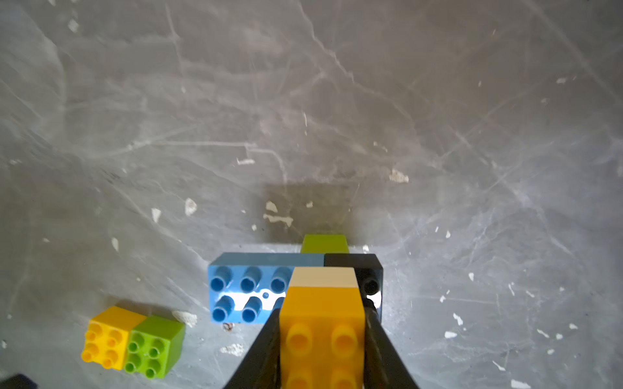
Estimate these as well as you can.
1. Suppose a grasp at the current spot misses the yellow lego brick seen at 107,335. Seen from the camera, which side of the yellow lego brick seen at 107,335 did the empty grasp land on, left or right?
right
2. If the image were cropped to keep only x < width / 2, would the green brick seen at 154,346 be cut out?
no
